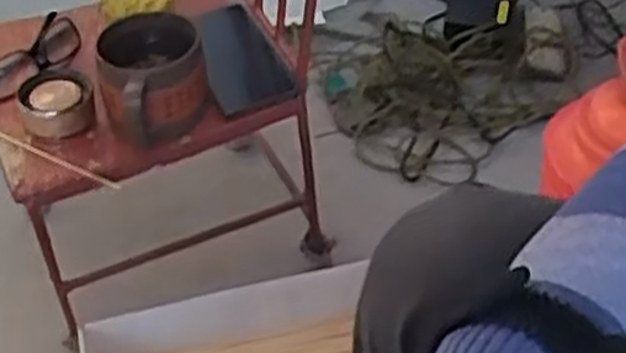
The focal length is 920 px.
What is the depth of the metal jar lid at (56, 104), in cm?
83.1
